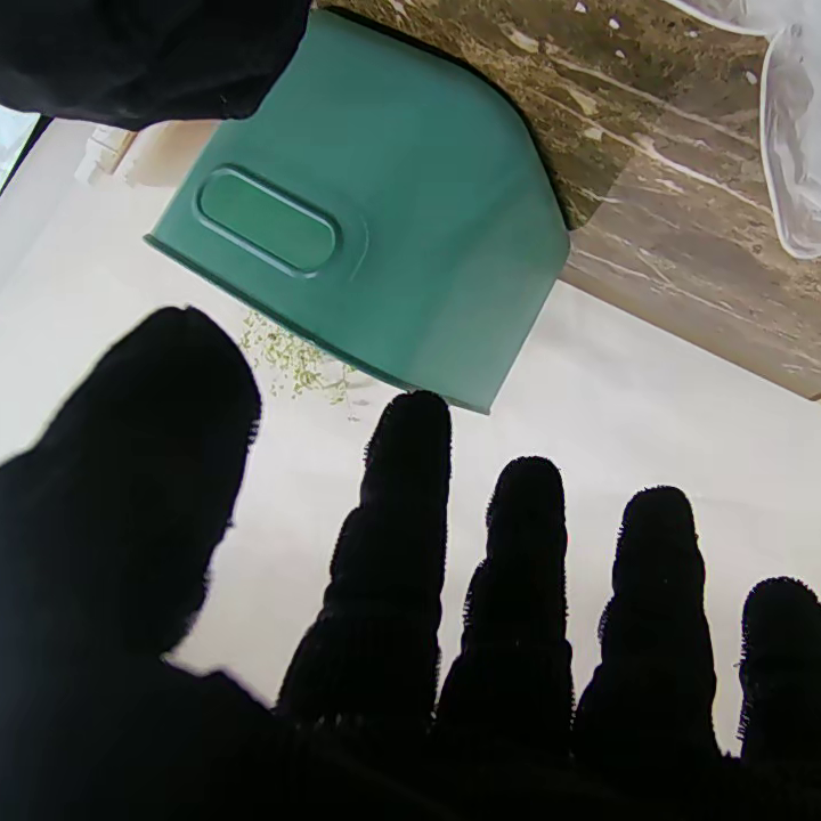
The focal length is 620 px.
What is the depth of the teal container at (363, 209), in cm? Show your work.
Real size ≈ 14.2 cm
Opposite edges: (309, 340), (463, 69)
Size in pixels = √((463 − 309)² + (340 − 69)²) = 312 px
Distance from the camera = focal length × real size ÷ size in pixels = 620 × 14.2 ÷ 312 = 28.2 cm
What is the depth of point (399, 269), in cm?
28.7
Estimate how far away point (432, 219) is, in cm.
28.8
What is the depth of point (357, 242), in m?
0.28
